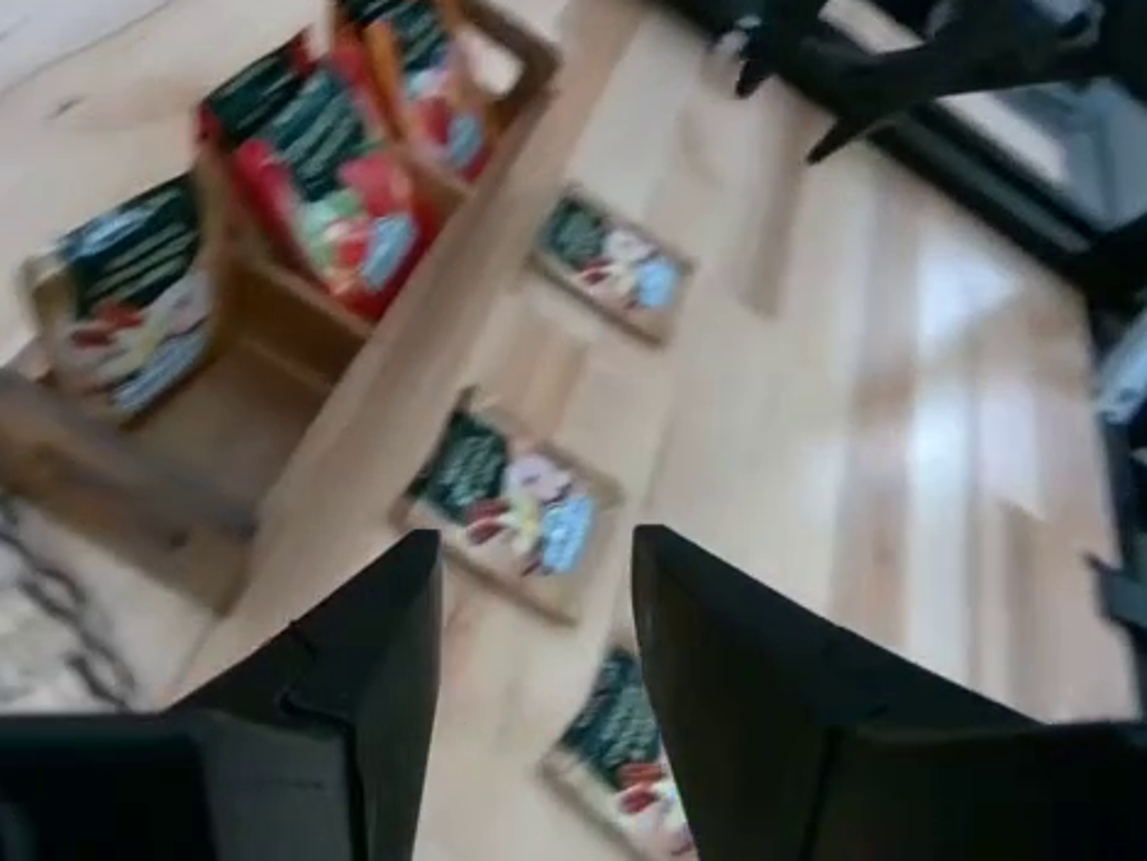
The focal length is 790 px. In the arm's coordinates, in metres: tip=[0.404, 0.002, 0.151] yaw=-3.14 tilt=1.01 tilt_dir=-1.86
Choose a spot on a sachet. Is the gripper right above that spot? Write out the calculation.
Sachet: at (506, 501)
Spot straight below the gripper: (288, 768)
Gap right in the picture ≈ 0.062 m
Gap up in the picture ≈ 0.093 m
Picture right, in the arm's axes = (cos(yaw), sin(yaw)) = (cos(-3.14), sin(-3.14)) = (-1.000, -0.002)
Picture up, in the arm's axes = (-sin(yaw), cos(yaw)) = (0.002, -1.000)
Move = gap right · picture right + gap up · picture up = 0.062 · (-1.000, -0.002) + 0.093 · (0.002, -1.000) = (-0.062, -0.093) m
Goal = tip + move = (0.404, 0.002) + (-0.062, -0.093) = (0.342, -0.091) m
Length of the move = √((-0.062)² + (-0.093)²) = 0.112 m
Lined up (within 0.02 m)? 0.112 ≥ 0.02, so no
